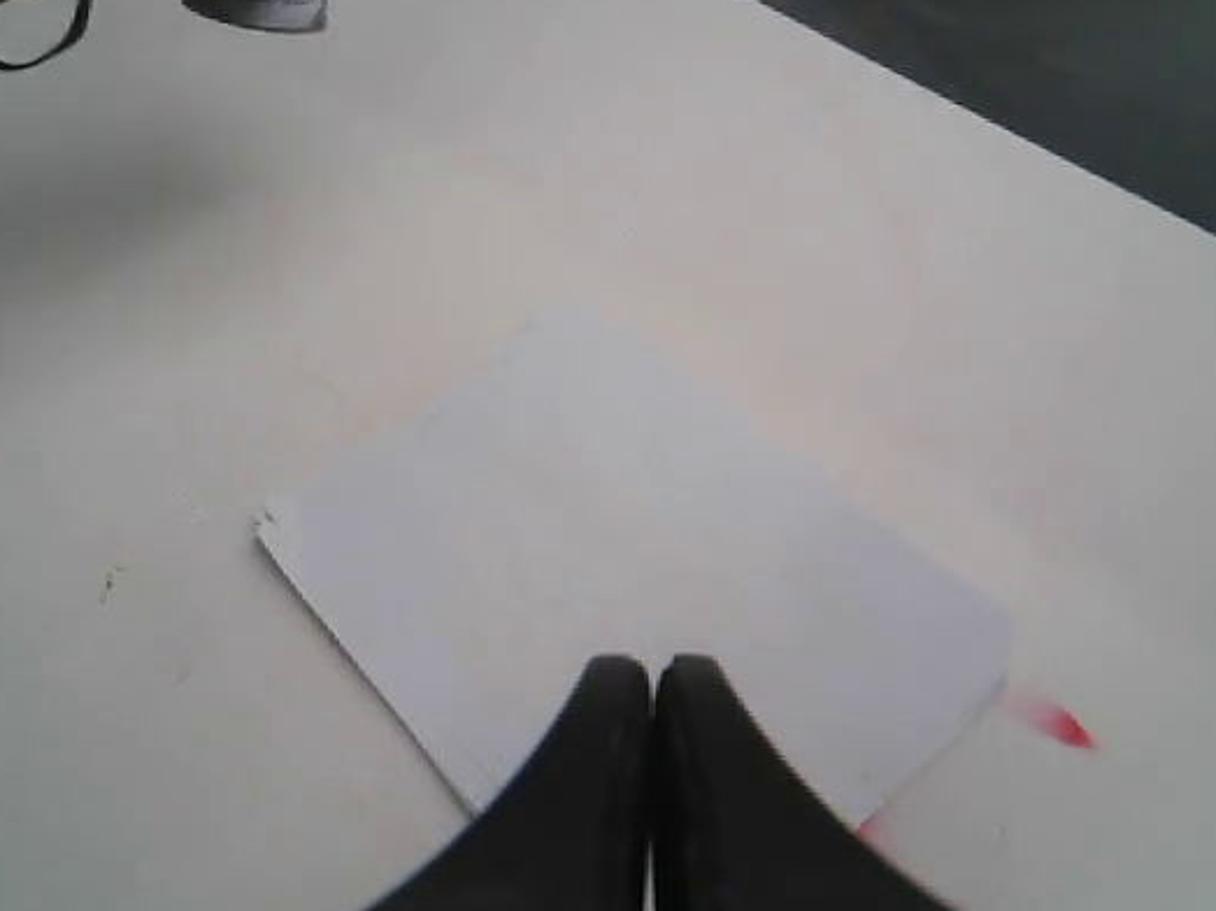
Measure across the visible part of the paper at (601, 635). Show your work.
Physical size ≈ 23.5 cm
Endpoints: (471, 808), (754, 433)
Size in pixels = √((754 − 471)² + (808 − 433)²) = 470 px
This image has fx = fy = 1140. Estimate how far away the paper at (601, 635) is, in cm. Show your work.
Depth = focal length × physical size / size in pixels = 1140 × 23.5 / 470 = 57.0 cm
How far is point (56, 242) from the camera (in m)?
0.750
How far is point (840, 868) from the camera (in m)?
0.076
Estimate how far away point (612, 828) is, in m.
0.082
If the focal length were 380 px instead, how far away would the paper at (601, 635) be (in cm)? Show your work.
Depth = focal length × physical size / size in pixels = 380 × 23.5 / 470 = 19.0 cm
